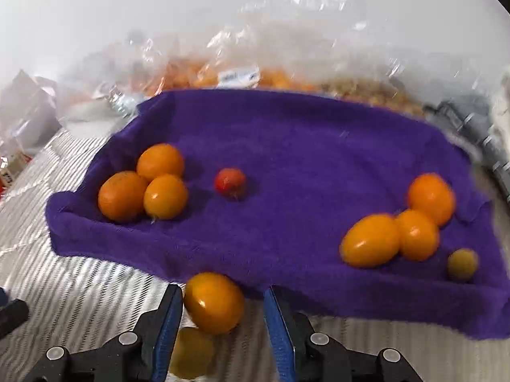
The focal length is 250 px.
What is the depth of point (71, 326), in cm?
14.1
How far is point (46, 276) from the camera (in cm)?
16.8
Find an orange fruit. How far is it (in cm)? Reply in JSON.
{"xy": [214, 302], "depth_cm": 11.3}
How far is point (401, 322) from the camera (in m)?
0.12
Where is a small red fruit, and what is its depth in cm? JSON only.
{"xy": [229, 181], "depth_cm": 17.5}
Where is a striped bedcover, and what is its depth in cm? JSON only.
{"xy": [77, 296], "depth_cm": 15.6}
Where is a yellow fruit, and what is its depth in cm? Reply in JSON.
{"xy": [192, 352], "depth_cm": 11.0}
